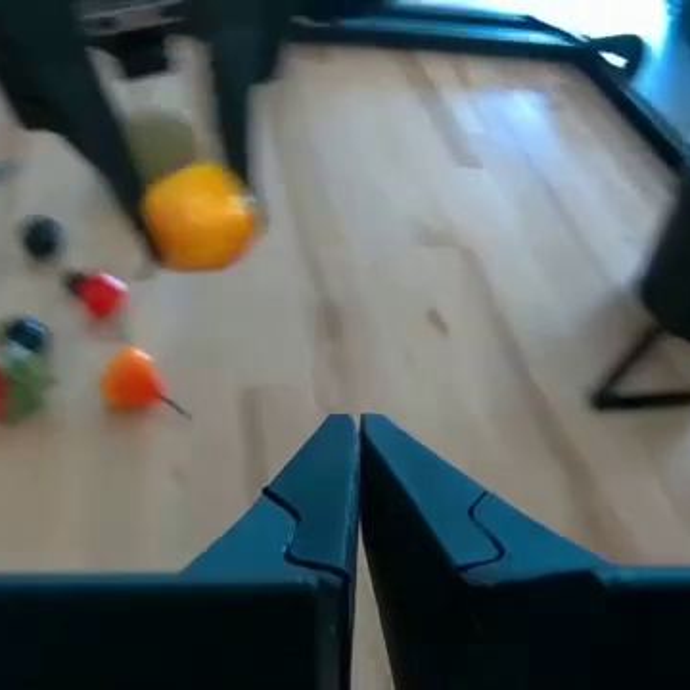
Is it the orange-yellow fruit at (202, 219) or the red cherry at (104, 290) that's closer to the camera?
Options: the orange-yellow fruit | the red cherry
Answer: the orange-yellow fruit
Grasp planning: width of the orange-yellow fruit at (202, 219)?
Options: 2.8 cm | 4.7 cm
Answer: 2.8 cm
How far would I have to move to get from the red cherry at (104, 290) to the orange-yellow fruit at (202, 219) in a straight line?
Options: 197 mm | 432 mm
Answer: 197 mm
